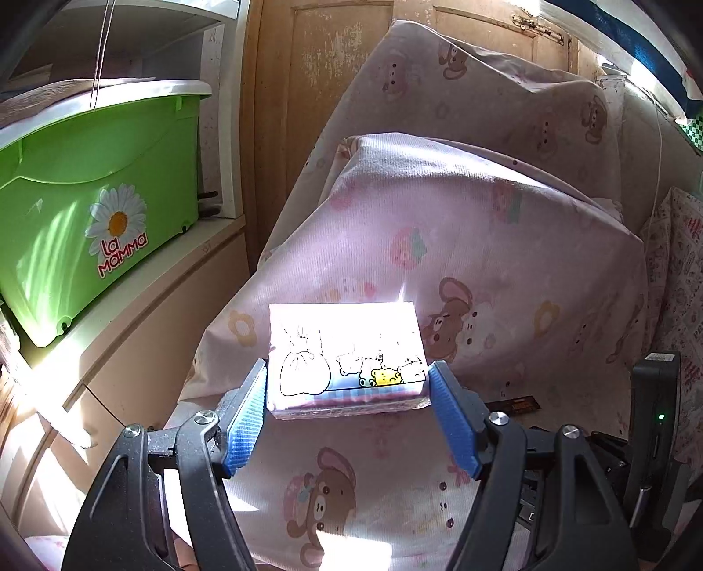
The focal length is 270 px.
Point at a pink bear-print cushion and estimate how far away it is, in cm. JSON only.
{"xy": [483, 246], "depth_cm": 17.9}
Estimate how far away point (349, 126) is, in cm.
28.9
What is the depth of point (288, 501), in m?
0.15
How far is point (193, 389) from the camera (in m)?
0.21
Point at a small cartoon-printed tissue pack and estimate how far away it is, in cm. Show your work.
Pixel: (347, 352)
Edges: (268, 362), (426, 358)
Span in pixels = √((426 − 268)² + (362 − 358)²) = 158 px
True span ≈ 7.0 cm
Distance from the camera = focal length × true span ÷ span in pixels = 270 × 7.0 ÷ 158 = 12.0 cm
